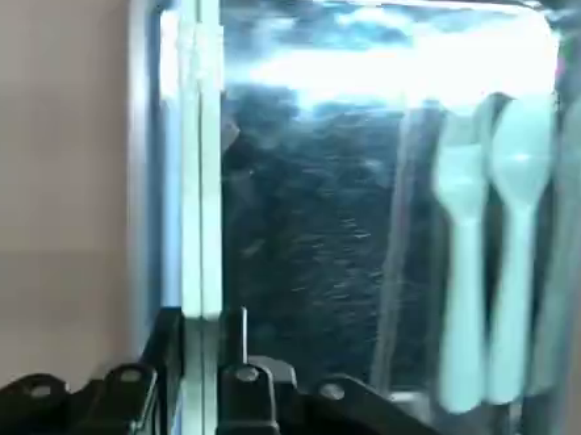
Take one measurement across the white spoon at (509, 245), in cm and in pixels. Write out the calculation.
Real size ≈ 15.8 cm
Edge pixels: (491, 401), (528, 95)
Size in pixels = √((528 − 491)² + (401 − 95)²) = 308 px
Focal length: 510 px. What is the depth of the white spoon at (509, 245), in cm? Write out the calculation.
Depth = focal length × real size ÷ size in pixels = 510 × 15.8 ÷ 308 = 26.2 cm
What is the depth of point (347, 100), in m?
0.24
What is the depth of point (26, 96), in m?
0.22
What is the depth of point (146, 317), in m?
0.23
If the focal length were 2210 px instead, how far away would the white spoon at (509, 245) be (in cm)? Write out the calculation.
Depth = focal length × real size ÷ size in pixels = 2210 × 15.8 ÷ 308 = 113.4 cm
